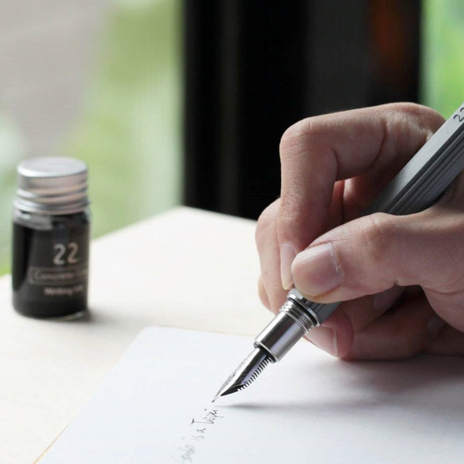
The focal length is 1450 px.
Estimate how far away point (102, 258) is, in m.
0.52
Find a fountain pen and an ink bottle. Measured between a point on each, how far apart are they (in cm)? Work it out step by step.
Fountain pen: pixel (392, 200), depth ≈ 42.1 cm
Ink bottle: pixel (50, 238), depth ≈ 45.9 cm
Offset across the image ≈ 10.7 cm
Depth offset = 45.9 - 42.1 = 3.8 cm
Total distance = √(offset across the image² + depth offset²) = √(10.7² + 3.8²) = 11.4 cm
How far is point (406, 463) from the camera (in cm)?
36.3
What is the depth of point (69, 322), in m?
0.46
